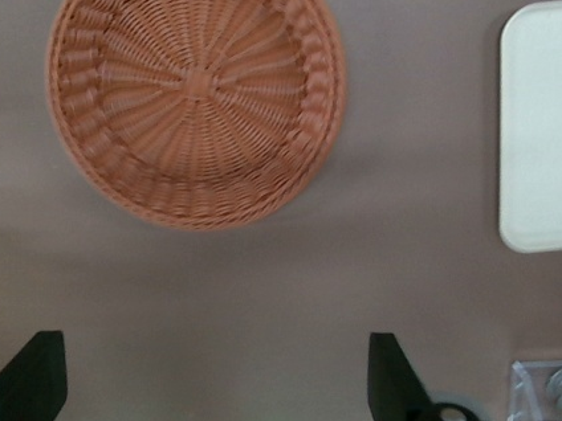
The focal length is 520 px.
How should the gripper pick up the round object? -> Gently pinch its rim
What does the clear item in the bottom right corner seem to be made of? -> Clear plastic
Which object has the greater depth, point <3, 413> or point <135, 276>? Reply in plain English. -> Of point <3, 413> and point <135, 276>, the camera is farther from point <135, 276>.
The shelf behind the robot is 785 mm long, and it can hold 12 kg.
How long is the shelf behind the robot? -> The shelf behind the robot is 785 mm long.
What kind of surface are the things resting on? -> They are on a plain, smooth, greyish-brown surface.
